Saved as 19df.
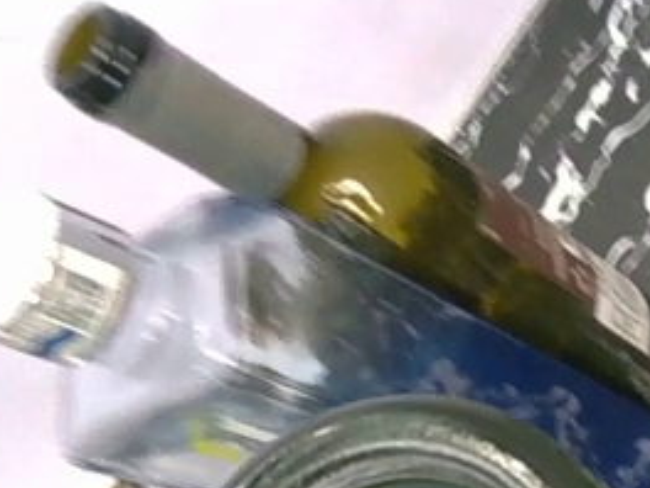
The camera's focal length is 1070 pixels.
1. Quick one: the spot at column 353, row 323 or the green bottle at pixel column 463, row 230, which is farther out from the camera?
the green bottle at pixel column 463, row 230
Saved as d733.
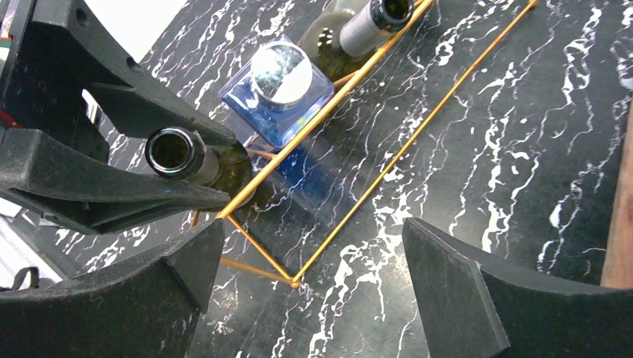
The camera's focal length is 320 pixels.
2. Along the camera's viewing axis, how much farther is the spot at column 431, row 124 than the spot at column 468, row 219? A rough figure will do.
2 inches
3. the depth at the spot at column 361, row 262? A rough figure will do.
15 inches
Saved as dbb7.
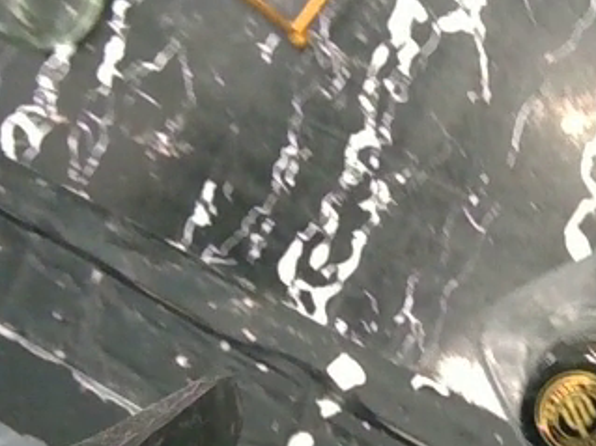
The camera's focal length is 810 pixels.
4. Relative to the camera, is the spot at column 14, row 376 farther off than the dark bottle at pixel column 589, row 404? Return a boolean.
true
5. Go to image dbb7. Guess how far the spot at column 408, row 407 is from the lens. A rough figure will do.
18 inches
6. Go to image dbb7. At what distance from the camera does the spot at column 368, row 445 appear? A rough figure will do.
18 inches
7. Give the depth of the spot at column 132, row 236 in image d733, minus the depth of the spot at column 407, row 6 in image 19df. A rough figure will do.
-6 inches
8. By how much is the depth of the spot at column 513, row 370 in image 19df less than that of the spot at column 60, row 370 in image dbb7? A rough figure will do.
8 inches
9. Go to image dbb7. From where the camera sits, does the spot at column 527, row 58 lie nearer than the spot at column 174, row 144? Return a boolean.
true
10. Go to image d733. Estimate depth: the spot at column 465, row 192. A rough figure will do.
15 inches
